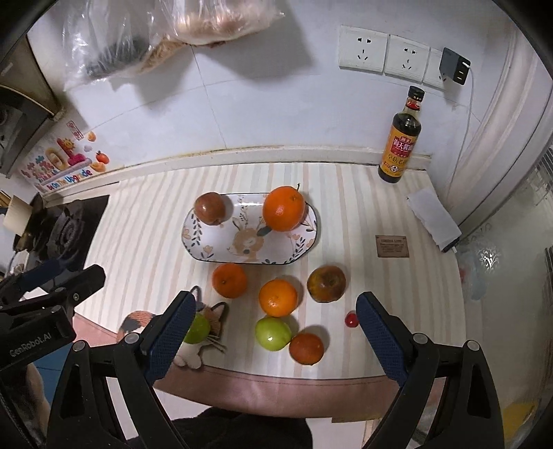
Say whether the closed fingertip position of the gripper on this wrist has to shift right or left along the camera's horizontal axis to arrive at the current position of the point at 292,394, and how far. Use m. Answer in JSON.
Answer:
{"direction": "right", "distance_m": 0.027}

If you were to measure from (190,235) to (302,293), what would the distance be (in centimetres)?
25.5

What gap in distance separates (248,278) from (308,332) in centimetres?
14.7

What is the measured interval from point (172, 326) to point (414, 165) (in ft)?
2.007

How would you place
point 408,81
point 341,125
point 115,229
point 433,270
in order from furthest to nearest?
point 115,229
point 341,125
point 433,270
point 408,81

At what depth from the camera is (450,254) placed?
0.358m

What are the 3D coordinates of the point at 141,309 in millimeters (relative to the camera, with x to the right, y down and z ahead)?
(-289, 163, 375)

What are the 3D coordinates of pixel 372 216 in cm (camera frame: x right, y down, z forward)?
(20.7, -3.9, 42.1)

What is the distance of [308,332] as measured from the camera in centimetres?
33.3

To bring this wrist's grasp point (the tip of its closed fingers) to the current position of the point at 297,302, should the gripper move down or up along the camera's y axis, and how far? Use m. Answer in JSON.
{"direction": "down", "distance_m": 0.083}

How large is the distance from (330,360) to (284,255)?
0.207 meters

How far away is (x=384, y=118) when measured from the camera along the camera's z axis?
0.373 m

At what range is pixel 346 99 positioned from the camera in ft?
1.156

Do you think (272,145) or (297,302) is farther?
(272,145)

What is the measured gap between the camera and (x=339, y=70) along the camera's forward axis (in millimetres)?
295

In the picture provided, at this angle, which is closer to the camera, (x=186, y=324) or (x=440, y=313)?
(x=186, y=324)

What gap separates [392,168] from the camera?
417 millimetres

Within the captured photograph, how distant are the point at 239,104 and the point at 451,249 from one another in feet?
1.856

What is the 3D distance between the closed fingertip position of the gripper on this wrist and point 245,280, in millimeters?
235

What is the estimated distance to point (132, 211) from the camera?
504 mm

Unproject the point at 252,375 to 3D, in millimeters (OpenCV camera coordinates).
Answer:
(-39, 239, 305)

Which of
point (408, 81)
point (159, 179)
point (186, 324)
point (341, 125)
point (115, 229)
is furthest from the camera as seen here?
point (159, 179)

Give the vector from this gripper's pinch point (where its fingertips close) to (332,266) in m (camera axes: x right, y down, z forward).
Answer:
(0.090, 0.015, 0.204)

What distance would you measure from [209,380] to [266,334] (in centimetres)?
15.2

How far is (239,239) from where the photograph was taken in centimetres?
42.1

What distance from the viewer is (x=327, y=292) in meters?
0.315

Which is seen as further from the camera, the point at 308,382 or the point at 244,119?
the point at 244,119
